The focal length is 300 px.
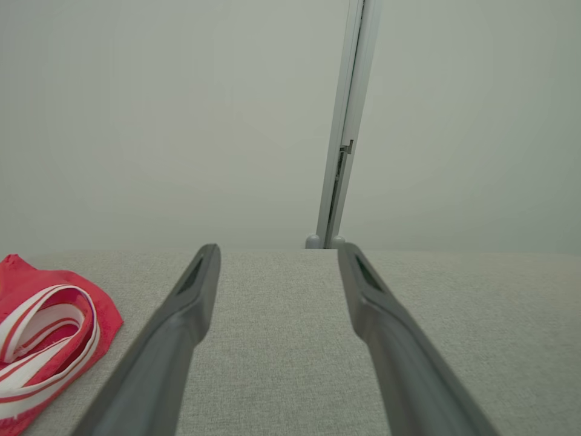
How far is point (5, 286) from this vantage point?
271mm

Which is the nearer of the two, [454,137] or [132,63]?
[132,63]

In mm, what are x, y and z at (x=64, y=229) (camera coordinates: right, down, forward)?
(-545, 29, 701)

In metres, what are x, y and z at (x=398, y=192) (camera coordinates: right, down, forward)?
(0.286, -0.069, 0.806)

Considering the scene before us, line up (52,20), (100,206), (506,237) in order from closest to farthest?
(52,20), (100,206), (506,237)

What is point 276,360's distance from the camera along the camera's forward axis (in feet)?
0.841

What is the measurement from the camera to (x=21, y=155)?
616 mm

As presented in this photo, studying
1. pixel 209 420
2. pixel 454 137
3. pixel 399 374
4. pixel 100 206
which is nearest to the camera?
pixel 399 374

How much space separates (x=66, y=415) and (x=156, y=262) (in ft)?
0.715

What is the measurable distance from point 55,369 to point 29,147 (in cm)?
63.3

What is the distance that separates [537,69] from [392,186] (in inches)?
17.91

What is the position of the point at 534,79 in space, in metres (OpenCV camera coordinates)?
(0.613, -0.347, 0.732)

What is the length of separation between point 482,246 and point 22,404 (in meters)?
1.058

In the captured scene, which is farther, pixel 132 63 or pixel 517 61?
pixel 517 61

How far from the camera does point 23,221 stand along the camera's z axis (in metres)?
0.675

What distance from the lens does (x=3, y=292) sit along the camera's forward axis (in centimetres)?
26.1

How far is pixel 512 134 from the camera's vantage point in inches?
30.92

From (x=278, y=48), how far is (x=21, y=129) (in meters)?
0.568

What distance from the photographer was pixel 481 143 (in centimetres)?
78.3

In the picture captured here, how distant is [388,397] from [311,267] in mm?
354

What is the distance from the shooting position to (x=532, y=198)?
88.3 cm

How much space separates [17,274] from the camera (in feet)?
0.968

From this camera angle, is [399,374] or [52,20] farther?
[52,20]
